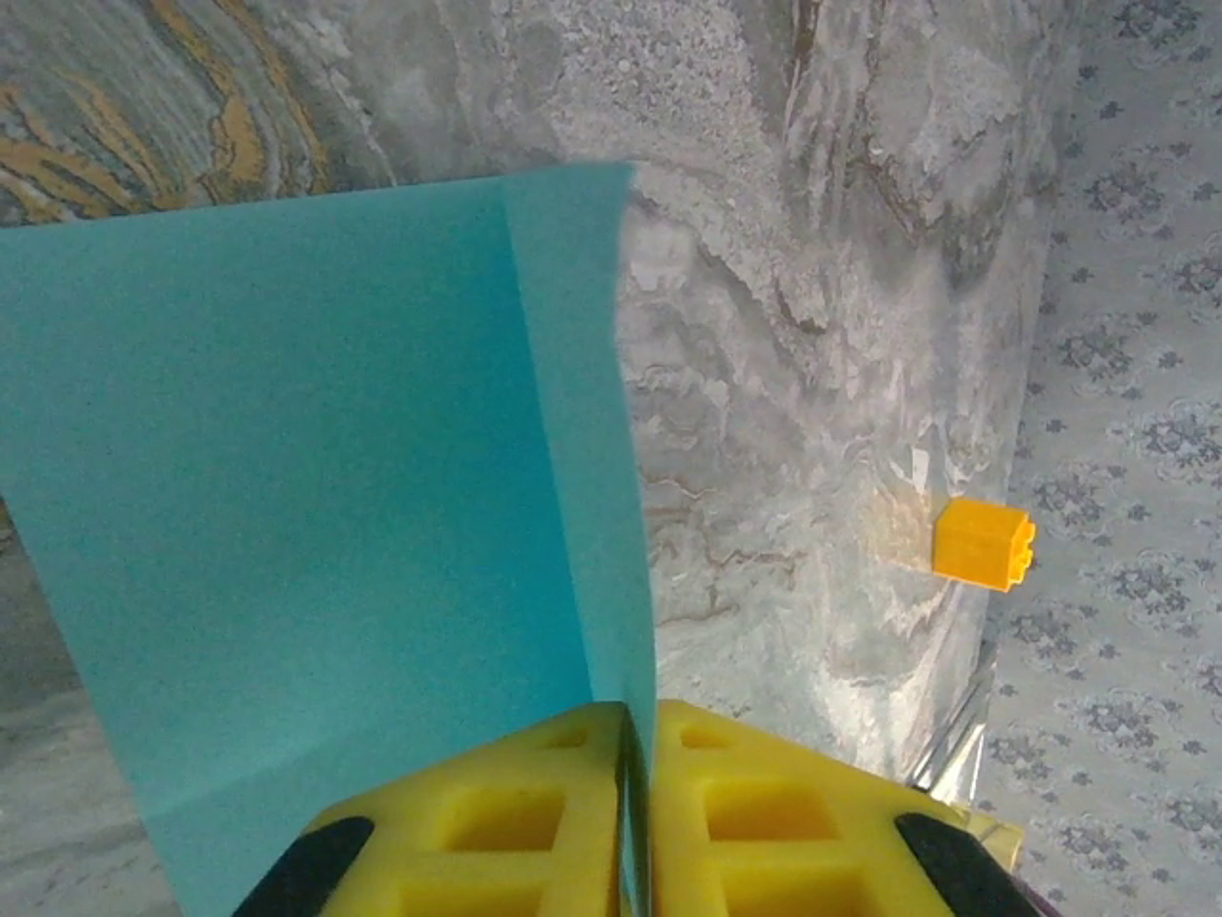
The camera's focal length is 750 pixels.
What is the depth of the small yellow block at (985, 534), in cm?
39.4
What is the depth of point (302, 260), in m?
0.10
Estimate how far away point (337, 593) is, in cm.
10.9
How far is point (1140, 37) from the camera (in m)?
0.51
